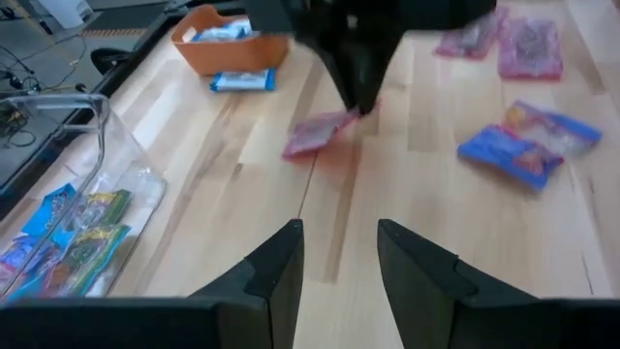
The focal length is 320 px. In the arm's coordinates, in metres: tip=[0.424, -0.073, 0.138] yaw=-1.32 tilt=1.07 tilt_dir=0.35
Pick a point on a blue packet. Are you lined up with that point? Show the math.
Blue packet: at (496, 148)
Where the gripper would land if lowered vertically: (362, 336)
Offset right in the image: about 0.130 m
Offset up in the image: about 0.138 m
Image right, in the arm's axes = (cos(yaw), sin(yaw)) = (cos(-1.32), sin(-1.32)) = (0.248, -0.969)
Image up, in the arm's axes = (-sin(yaw), cos(yaw)) = (0.969, 0.248)
Move = offset right * image right + offset up * image up = 0.130 * (0.248, -0.969) + 0.138 * (0.969, 0.248) = (0.166, -0.092) m
New position = tip + move = (0.424, -0.073) + (0.166, -0.092) = (0.590, -0.165) m
Distance to move = sqrt(0.166^2 + (-0.092)^2) = 0.190 m
Lined up (within 0.02 m)? 0.190 >= 0.02, so no
